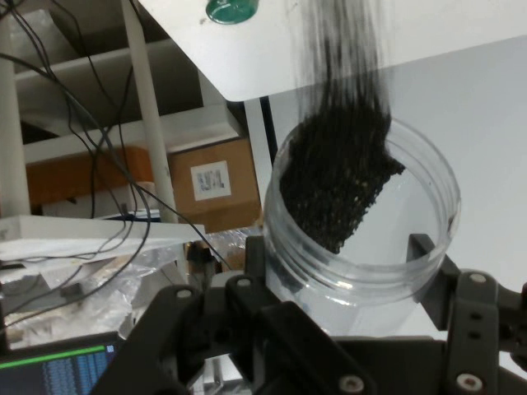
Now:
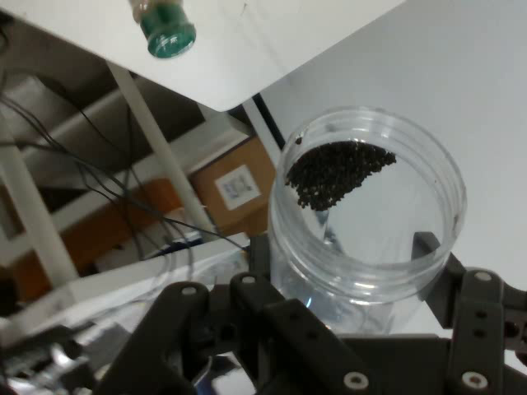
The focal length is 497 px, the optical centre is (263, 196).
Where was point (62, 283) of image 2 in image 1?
[14, 214]
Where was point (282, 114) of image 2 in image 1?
[280, 126]
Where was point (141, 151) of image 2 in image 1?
[129, 113]
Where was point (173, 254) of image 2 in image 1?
[131, 223]
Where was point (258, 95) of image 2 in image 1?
[266, 98]
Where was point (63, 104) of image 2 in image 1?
[66, 45]
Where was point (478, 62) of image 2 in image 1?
[475, 141]
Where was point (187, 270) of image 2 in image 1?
[139, 243]
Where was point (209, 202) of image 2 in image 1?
[178, 186]
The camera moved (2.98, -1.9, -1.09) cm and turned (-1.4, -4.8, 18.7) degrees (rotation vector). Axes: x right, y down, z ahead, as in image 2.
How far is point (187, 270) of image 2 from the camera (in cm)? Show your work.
Match in image 1: (139, 243)
Lens distortion: small
Corrected for the turn = (139, 243) rotated by (1.4, 4.8, -18.7) degrees = (201, 260)
Shift in x = 201 − 187 = 14 px
Pixels from centre = 201 − 263 = -62 px
Depth = (focal length × move right − pixels from centre × move ahead) ÷ shift = (497 × 2.98 − (-62) × (-1.09)) ÷ 14 = (1481.06 − 67.58) ÷ 14 = 1413.48 ÷ 14 = 101.0 cm
